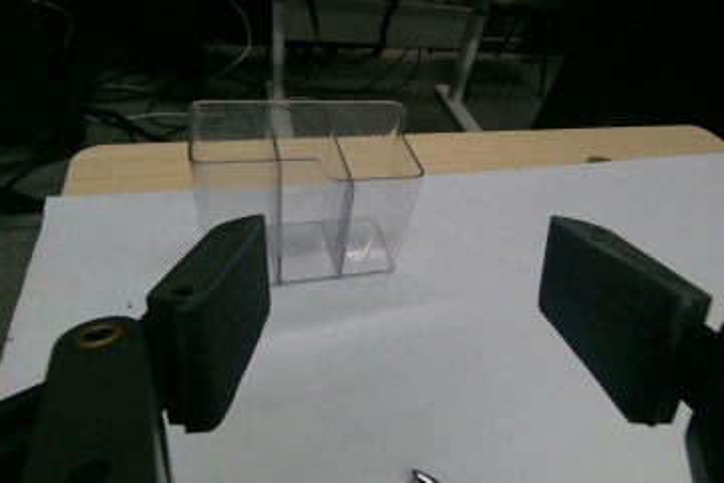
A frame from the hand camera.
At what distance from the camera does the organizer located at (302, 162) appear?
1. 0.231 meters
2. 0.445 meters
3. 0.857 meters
1
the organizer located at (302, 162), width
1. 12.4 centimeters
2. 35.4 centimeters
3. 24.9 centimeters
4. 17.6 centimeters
1
